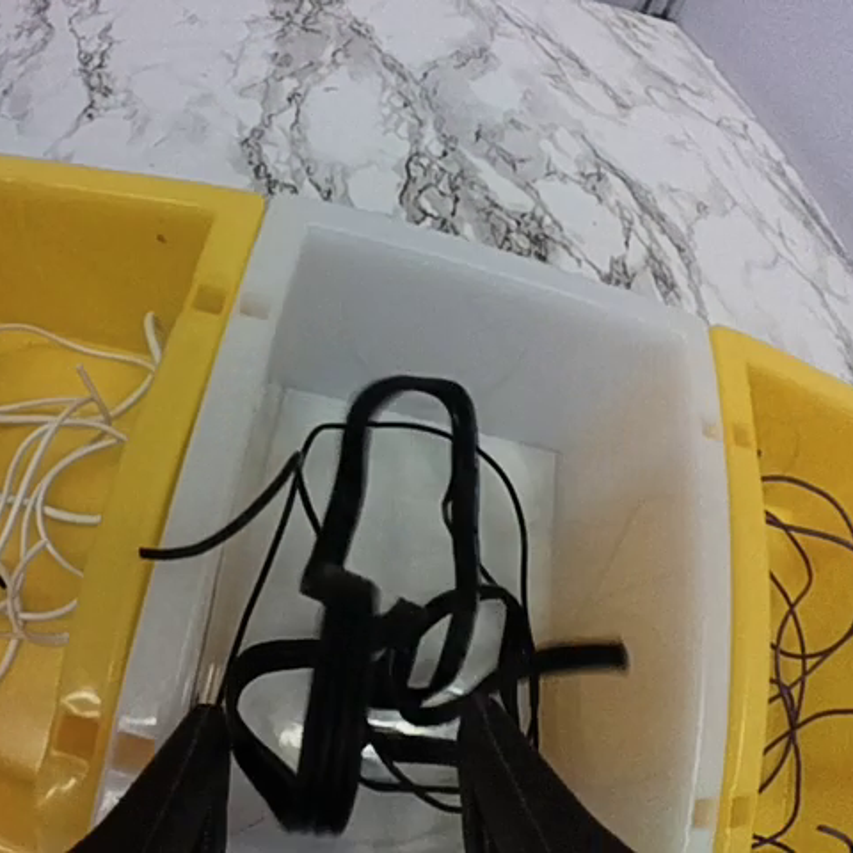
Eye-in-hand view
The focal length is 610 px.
Does steering the gripper right carry it away from the white translucent bin at pixel (589, 381)? Format: JSON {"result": false}
As seen in this image, should the gripper go down or up to line up with the white translucent bin at pixel (589, 381)? Format: JSON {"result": "up"}
